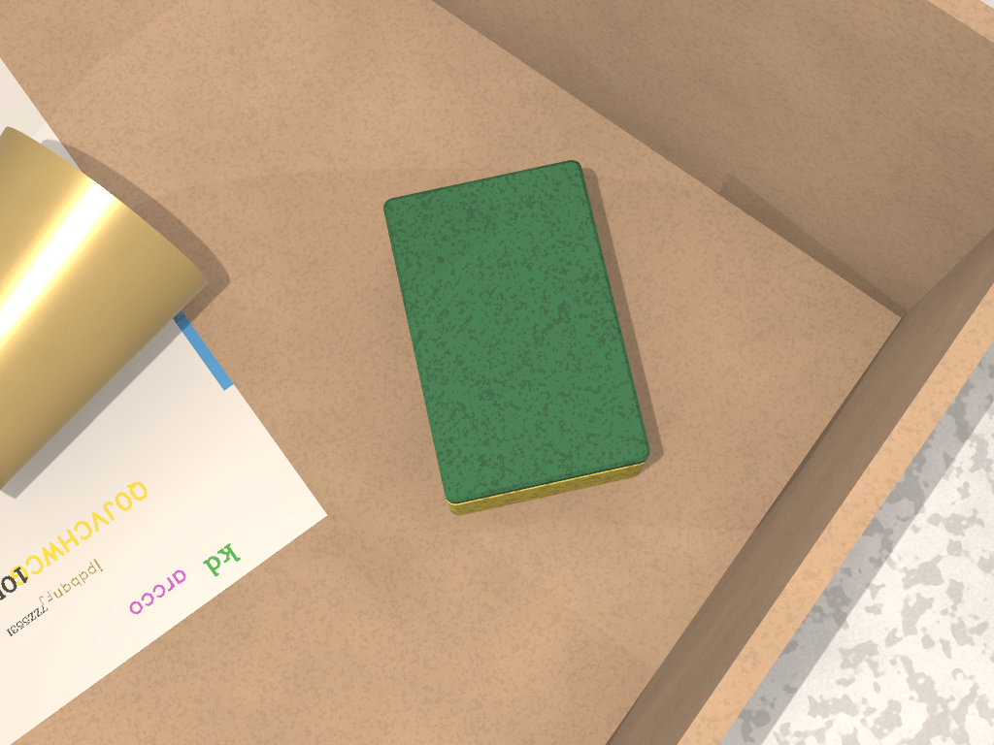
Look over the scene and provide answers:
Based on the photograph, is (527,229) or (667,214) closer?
(527,229)

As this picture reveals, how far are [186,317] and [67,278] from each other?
0.064m

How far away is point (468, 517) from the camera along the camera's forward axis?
0.461 m

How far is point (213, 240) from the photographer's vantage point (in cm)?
47.8

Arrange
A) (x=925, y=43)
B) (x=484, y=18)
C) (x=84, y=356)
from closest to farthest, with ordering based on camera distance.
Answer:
(x=925, y=43), (x=84, y=356), (x=484, y=18)

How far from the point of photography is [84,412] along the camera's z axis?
18.43 inches

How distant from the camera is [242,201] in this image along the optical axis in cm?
48.1

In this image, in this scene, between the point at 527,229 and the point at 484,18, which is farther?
the point at 484,18

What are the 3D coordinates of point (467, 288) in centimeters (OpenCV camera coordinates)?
(-0.8, -2.3, 43.8)

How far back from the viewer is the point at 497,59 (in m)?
0.489

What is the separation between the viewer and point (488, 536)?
18.12 inches

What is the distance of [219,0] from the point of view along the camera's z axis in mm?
493

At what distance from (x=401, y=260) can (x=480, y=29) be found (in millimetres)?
90

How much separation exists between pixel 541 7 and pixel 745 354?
116 mm

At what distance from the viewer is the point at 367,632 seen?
1.493 ft

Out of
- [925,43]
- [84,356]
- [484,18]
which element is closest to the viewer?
[925,43]

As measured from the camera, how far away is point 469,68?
1.602ft

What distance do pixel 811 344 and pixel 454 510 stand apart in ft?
0.379

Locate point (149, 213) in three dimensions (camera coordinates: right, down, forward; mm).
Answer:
(-104, -47, 480)

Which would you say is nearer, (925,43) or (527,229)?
(925,43)

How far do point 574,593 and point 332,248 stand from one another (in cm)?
12.4

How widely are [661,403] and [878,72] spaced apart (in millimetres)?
142

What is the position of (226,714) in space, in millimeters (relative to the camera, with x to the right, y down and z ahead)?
(-76, 96, 451)
